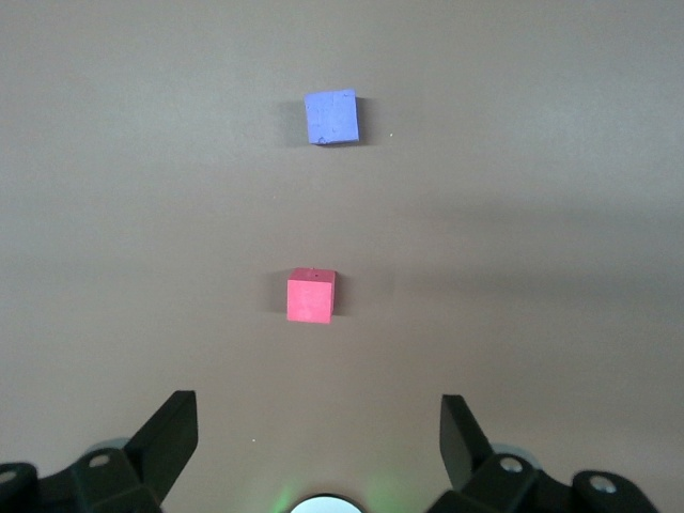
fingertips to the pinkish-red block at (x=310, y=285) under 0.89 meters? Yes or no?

yes

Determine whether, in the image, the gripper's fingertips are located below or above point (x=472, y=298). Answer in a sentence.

In the image, the gripper's fingertips are below point (x=472, y=298).

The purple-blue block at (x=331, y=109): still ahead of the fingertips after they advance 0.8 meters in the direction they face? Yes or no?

no

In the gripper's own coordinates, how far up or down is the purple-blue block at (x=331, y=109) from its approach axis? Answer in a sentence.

Relative to where the jaws point in the wrist view, the purple-blue block at (x=331, y=109) is 0.215 meters up.

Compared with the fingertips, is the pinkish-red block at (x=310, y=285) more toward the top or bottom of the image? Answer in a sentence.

The pinkish-red block at (x=310, y=285) is nearer the top of the image than the fingertips.

